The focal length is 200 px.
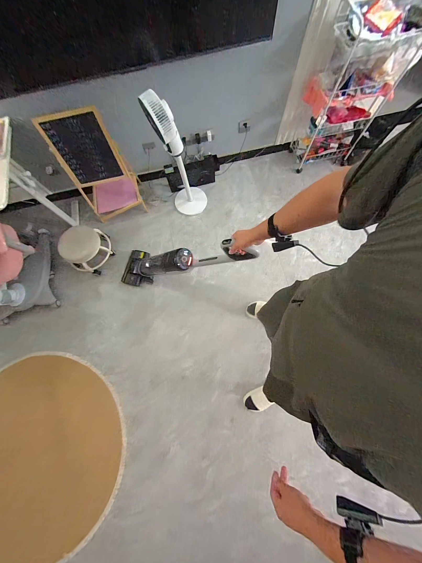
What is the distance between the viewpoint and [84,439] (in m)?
1.814

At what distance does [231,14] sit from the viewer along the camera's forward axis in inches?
35.27

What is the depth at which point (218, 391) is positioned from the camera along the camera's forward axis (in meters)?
1.421

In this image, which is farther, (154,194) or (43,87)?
(154,194)

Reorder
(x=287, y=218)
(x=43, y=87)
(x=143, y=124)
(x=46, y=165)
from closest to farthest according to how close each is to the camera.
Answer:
(x=287, y=218) → (x=43, y=87) → (x=143, y=124) → (x=46, y=165)

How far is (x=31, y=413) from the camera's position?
1704 millimetres

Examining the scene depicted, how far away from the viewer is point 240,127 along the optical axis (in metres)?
1.682

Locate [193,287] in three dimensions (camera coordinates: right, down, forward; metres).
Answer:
(-0.140, 0.047, 1.619)

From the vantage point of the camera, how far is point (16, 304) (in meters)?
1.550

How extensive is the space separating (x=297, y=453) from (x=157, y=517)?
967 mm

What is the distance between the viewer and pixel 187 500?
4.354 feet

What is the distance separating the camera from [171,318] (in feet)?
5.191

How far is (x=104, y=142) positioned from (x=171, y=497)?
8.113 feet

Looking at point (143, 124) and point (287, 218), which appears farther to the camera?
point (143, 124)

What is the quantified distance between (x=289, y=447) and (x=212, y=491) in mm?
581

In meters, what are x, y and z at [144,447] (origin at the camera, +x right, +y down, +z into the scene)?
(-0.452, 1.126, 1.386)

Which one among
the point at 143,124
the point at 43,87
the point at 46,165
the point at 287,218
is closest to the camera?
the point at 287,218

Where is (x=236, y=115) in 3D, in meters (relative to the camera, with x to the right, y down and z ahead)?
(0.195, -1.284, 1.577)

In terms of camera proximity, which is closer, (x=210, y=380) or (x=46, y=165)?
(x=210, y=380)

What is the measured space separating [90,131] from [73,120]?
0.339 ft

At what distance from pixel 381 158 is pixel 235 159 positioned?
6.290ft

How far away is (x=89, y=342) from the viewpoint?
1614mm

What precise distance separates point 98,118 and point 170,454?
7.473 ft
